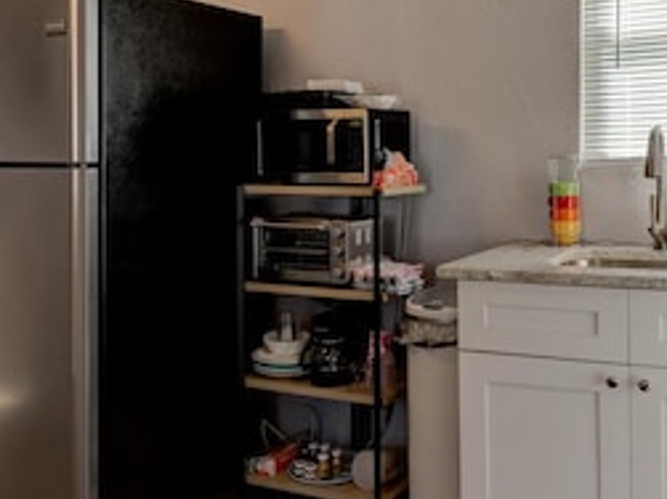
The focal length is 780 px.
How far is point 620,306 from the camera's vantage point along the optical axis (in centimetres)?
187

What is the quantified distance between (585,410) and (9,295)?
5.79 feet

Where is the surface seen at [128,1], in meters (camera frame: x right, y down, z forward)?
(-0.62, -0.79, 2.51)

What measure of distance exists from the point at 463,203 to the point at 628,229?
22.9 inches

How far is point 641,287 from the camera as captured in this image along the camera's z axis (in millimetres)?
1827

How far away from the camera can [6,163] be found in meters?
2.59

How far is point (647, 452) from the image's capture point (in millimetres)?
1879

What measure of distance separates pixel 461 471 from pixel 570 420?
0.40 m

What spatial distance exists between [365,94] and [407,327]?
86 cm

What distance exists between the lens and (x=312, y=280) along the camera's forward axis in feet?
8.88

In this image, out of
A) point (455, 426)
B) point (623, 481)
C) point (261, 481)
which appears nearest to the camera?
point (623, 481)

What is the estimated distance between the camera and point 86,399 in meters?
2.55

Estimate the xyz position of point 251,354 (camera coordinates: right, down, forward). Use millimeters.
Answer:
(-266, 361, 2993)

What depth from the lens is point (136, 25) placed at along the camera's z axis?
99.9 inches

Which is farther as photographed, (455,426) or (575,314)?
(455,426)

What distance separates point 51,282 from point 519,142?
1.51 meters

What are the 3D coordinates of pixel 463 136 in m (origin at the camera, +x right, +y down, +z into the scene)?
(0.46, -0.40, 2.68)

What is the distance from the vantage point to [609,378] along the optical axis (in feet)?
6.25

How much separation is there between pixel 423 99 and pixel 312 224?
0.60 m

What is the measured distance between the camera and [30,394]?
2.65 metres

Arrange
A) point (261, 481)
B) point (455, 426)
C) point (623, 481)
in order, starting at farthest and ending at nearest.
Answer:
point (261, 481)
point (455, 426)
point (623, 481)

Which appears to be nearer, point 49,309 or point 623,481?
point 623,481

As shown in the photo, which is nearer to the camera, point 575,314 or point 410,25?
point 575,314
